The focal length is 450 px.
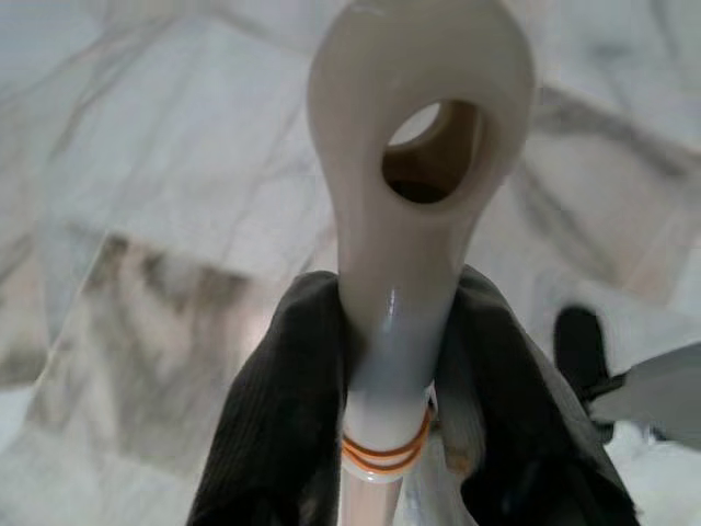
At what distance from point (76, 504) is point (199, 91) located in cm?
65.3

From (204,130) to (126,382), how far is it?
1.322 ft

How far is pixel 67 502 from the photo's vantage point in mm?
667

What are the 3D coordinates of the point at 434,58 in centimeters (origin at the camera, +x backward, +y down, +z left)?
(-7.1, -3.3, -1.2)

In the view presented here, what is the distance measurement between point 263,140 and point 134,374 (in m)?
0.405

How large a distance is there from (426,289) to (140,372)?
2.326ft

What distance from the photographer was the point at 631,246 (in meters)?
0.652

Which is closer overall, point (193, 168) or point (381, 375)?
point (381, 375)

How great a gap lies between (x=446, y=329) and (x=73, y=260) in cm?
76.2

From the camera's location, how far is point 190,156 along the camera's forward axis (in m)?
0.693

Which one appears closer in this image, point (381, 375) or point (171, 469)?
point (381, 375)

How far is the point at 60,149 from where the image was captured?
71.1 centimetres

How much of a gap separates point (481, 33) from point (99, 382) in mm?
763

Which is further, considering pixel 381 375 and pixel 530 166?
pixel 530 166

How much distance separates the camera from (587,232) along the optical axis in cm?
65.4

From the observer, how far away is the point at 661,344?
2.099 ft

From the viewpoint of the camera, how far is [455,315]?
0.079m

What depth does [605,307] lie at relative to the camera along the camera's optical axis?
0.646 metres

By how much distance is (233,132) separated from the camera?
2.268 ft

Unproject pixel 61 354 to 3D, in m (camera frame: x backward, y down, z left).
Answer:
(-0.683, 0.138, 0.452)

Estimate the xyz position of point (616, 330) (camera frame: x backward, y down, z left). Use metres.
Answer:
(-0.643, 0.095, -0.372)
